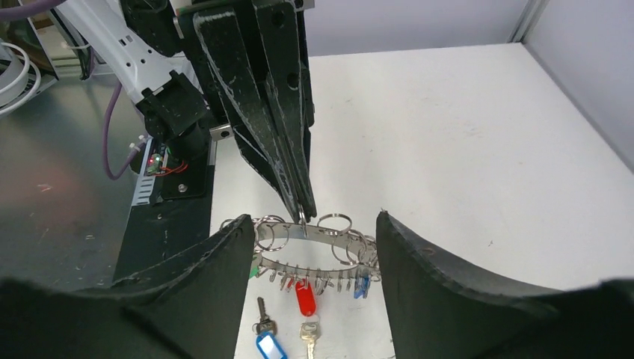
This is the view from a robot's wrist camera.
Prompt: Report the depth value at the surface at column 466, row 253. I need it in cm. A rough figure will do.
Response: Maybe 46 cm.

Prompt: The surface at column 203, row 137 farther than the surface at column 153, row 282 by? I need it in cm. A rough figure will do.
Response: by 49 cm

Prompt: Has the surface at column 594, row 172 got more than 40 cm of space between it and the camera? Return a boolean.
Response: true

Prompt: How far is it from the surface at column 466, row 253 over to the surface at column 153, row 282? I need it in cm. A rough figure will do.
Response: approx 47 cm

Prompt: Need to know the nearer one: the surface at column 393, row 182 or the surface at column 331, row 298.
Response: Going with the surface at column 331, row 298.

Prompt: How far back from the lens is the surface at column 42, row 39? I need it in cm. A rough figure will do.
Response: Roughly 65 cm from the viewpoint.

